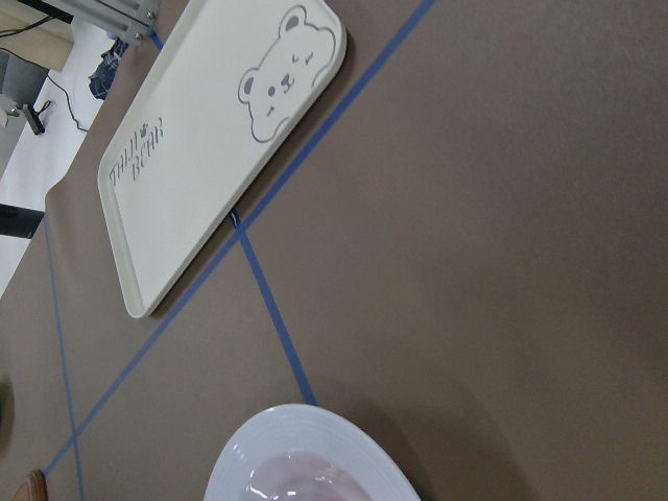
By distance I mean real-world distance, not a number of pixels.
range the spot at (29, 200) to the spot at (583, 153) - 1.369 meters
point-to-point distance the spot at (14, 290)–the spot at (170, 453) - 0.601 meters
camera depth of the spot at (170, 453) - 0.465 meters
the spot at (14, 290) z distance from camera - 0.873 meters
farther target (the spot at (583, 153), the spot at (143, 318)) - the spot at (143, 318)
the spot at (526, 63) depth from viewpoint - 0.280 meters
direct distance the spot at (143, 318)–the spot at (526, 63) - 0.454 meters
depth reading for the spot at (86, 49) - 1.132 meters
